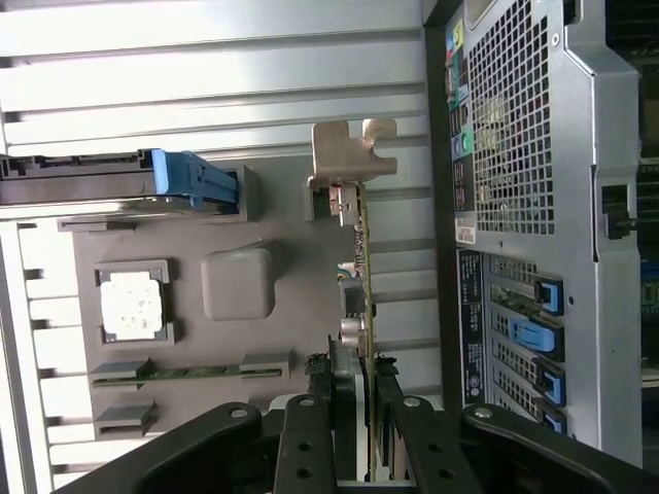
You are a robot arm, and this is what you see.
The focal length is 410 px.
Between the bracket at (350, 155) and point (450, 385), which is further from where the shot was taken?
point (450, 385)
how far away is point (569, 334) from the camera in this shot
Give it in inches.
6.6 in
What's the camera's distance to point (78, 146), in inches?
12.1 in
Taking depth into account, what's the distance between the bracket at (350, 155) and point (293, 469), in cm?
9.2 cm
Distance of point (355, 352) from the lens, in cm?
15.1 cm
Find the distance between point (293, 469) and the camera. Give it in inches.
3.0 in
